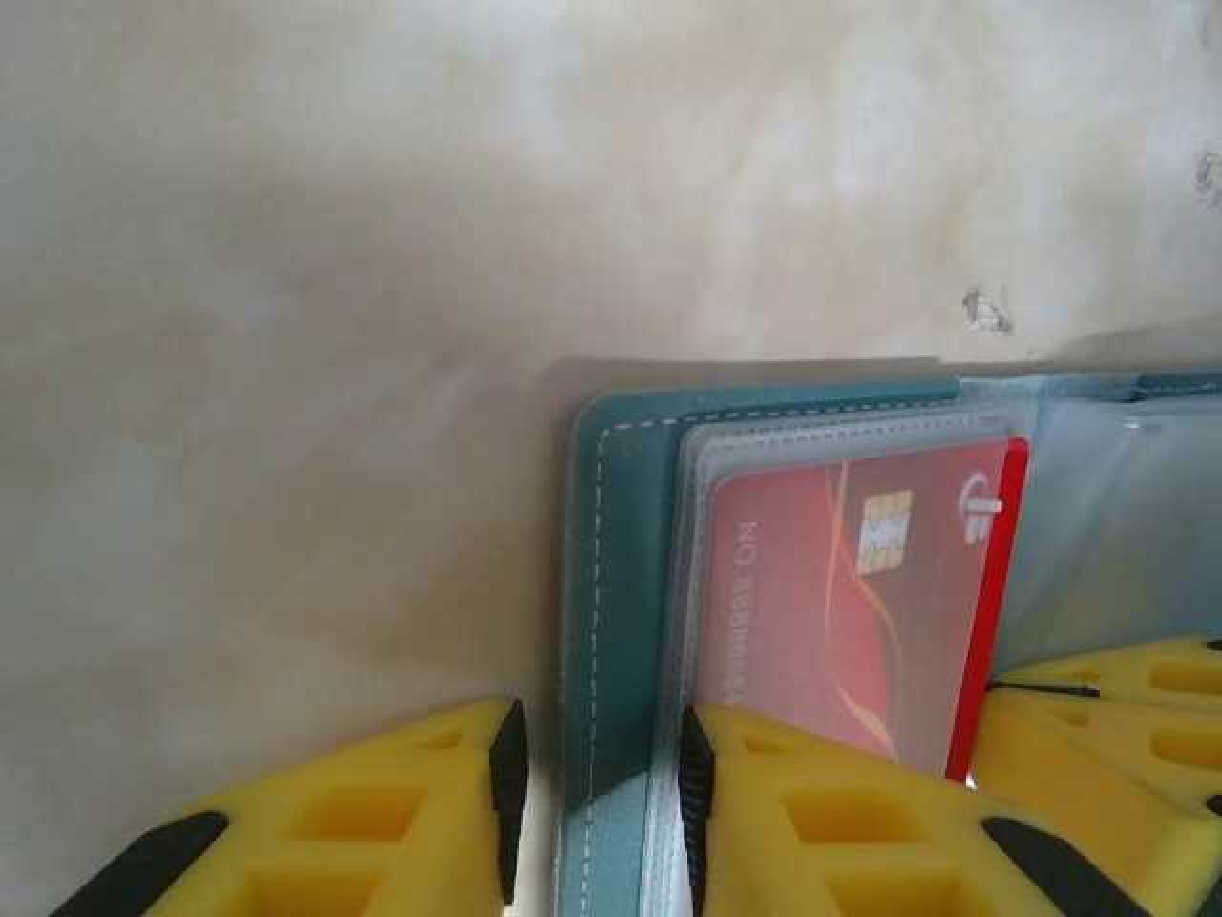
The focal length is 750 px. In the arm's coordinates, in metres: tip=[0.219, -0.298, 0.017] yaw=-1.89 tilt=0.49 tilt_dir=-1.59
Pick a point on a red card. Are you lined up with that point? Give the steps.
Red card: pixel (854, 581)
Where the gripper would land: (604, 739)
Offset right in the picture ≈ 0.034 m
Offset up in the picture ≈ 0.018 m
Picture right, in the arm's axes = (cos(yaw), sin(yaw)) = (cos(-1.89), sin(-1.89)) = (-0.314, -0.949)
Picture up, in the arm's axes = (-sin(yaw), cos(yaw)) = (0.949, -0.314)
Move = offset right * picture right + offset up * picture up = 0.034 * (-0.314, -0.949) + 0.018 * (0.949, -0.314) = (0.006, -0.038) m
Goal = tip + move = (0.219, -0.298) + (0.006, -0.038) = (0.225, -0.336) m
Distance to move = sqrt(0.006^2 + (-0.038)^2) = 0.038 m
Lined up (within 0.02 m)? 0.038 >= 0.02, so no
